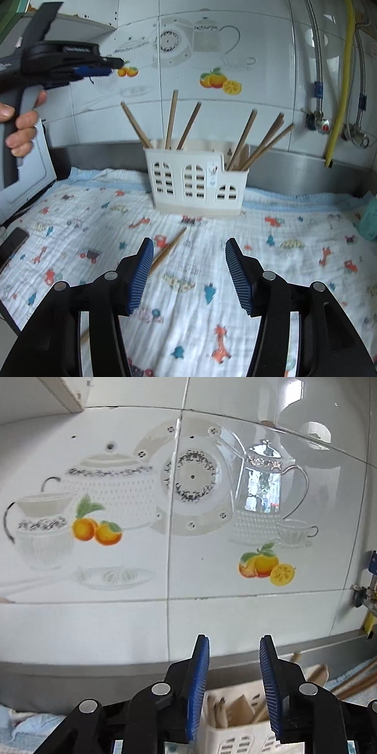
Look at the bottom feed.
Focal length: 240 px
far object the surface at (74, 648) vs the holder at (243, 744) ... the surface at (74, 648)
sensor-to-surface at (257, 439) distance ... 0.286 m
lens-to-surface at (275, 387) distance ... 0.263 m
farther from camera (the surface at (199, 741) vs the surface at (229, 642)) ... the surface at (229, 642)
